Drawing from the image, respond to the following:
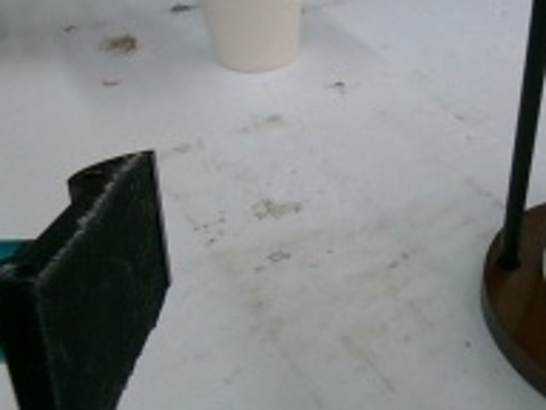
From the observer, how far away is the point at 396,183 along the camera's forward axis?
0.284 m

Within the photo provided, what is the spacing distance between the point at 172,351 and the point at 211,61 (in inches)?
8.89

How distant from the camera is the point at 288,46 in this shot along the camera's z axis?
378 mm

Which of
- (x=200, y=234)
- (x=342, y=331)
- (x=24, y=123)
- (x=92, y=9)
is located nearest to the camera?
(x=342, y=331)

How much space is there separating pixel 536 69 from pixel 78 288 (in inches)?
5.83

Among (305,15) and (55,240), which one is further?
(305,15)

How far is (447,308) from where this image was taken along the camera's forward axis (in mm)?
222

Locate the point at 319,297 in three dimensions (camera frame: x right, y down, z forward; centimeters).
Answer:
(1.8, 3.5, 23.3)

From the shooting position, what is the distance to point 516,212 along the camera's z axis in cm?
20.4

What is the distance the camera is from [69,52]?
42.3cm

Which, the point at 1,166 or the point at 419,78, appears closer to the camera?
the point at 1,166

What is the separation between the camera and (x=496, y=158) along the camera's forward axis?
29.3 centimetres

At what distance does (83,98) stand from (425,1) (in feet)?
0.825

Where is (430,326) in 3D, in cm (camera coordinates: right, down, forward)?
(5.7, 4.3, 21.7)

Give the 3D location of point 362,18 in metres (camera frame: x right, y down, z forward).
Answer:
(0.064, -0.131, 0.434)

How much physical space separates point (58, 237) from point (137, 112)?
0.282 metres

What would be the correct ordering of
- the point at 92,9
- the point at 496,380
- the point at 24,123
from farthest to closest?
the point at 92,9
the point at 24,123
the point at 496,380

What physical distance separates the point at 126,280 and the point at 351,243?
167 millimetres

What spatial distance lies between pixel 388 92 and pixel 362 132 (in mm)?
46

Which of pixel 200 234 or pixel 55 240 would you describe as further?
pixel 200 234

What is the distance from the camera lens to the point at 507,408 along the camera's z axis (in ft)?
0.617

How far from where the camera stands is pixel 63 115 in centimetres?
35.7

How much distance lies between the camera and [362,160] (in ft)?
0.983
